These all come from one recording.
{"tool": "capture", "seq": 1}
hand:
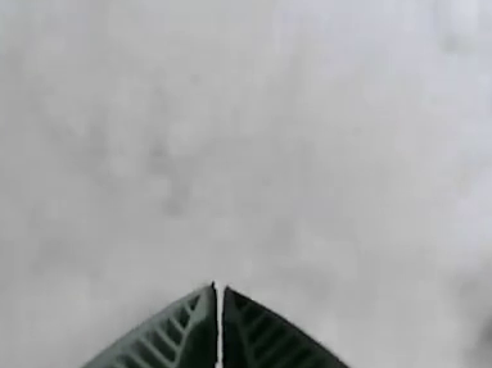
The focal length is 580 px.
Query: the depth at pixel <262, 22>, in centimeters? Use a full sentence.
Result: In camera coordinates, pixel <262, 22> has a depth of 13.1cm.
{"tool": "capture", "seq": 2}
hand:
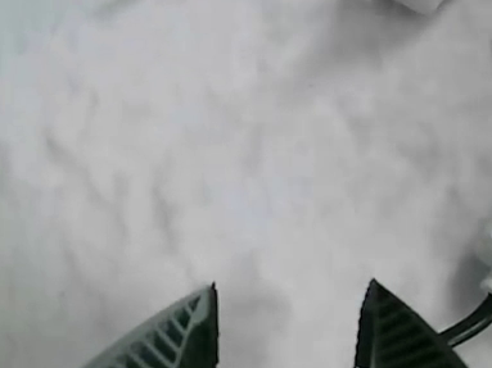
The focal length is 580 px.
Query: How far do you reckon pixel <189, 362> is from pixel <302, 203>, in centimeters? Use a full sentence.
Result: From pixel <189, 362> to pixel <302, 203> it is 8.6cm.
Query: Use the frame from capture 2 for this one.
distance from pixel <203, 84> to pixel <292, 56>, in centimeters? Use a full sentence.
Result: As the crow flies, pixel <203, 84> to pixel <292, 56> is 3.2cm.
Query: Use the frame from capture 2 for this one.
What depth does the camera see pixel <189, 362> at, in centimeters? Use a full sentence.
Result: Relative to the camera, pixel <189, 362> sits at a depth of 10.4cm.
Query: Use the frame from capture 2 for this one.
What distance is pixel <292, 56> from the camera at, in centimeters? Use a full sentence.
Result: Relative to the camera, pixel <292, 56> sits at a depth of 19.9cm.
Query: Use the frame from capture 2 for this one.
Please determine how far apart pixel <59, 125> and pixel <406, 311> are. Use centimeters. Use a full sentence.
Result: Pixel <59, 125> and pixel <406, 311> are 14.9cm apart.
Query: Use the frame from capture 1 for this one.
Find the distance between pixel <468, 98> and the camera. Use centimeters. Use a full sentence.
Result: Pixel <468, 98> appears at a camera distance of 13.3cm.
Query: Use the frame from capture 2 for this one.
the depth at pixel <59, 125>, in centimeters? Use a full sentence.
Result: Seen from the camera, pixel <59, 125> lies at a depth of 21.3cm.
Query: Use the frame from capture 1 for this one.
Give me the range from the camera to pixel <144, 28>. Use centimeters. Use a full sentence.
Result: The distance between the lens and pixel <144, 28> is 13.3cm.
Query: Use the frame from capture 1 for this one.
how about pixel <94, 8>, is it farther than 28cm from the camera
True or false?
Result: False
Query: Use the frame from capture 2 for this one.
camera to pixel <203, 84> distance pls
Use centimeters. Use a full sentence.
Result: Along the camera's viewing axis, pixel <203, 84> is 20.4cm out.
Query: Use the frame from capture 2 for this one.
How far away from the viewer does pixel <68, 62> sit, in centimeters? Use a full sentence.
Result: The scene depth at pixel <68, 62> is 22.2cm.
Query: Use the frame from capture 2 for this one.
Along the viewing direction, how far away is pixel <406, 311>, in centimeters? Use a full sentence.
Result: The distance between the lens and pixel <406, 311> is 11.4cm.
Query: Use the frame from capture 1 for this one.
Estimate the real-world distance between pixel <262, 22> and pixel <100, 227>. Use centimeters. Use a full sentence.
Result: distance from pixel <262, 22> to pixel <100, 227> is roughly 6.4cm
